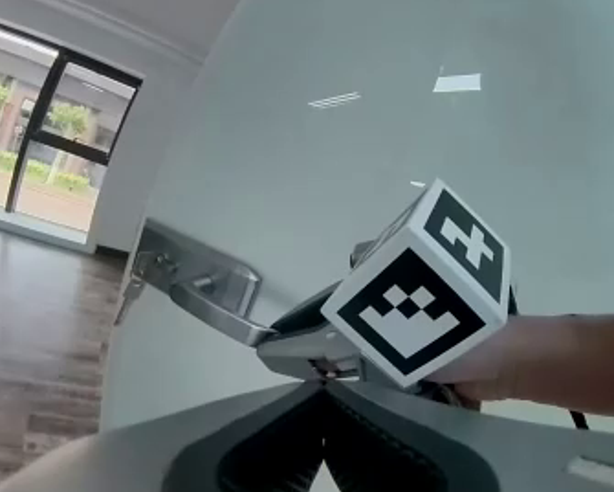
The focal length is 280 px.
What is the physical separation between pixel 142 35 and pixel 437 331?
2921mm

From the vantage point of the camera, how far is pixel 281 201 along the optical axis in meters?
0.299

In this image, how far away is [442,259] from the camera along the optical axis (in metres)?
0.104

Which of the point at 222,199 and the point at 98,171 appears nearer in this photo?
the point at 222,199

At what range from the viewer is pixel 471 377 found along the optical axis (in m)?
0.133

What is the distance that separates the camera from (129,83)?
84.07 inches

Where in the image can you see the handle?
[191,290]

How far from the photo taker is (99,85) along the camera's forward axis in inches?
81.22

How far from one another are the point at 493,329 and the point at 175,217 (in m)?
0.316

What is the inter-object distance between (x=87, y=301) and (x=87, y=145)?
1520 millimetres

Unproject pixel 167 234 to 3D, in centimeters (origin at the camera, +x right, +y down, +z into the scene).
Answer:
(-15.8, -1.3, 29.8)

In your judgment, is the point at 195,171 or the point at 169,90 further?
the point at 169,90

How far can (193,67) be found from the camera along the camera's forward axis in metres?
2.251

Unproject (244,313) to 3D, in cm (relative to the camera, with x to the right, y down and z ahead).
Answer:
(-6.8, 7.2, 29.2)

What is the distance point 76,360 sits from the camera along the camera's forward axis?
1.142 metres

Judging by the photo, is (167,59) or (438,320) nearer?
(438,320)

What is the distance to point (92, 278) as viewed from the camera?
1902 mm

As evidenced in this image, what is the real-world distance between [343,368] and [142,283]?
0.835 feet
